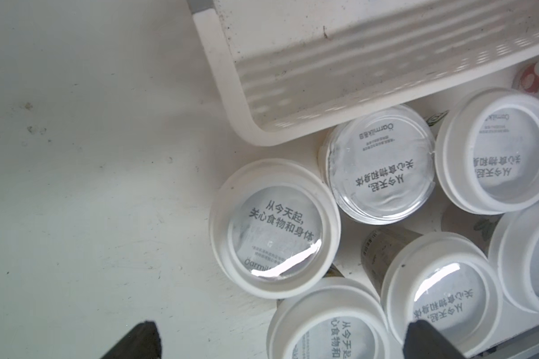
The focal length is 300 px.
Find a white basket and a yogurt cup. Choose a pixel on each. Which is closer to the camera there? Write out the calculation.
White basket: at (359, 5), depth ≈ 22.6 cm
Yogurt cup: at (273, 213), depth ≈ 16.2 cm
Comparison: 16.2 < 22.6
Closer: yogurt cup
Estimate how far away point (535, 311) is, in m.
0.18
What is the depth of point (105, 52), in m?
0.20
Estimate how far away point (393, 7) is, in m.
0.23
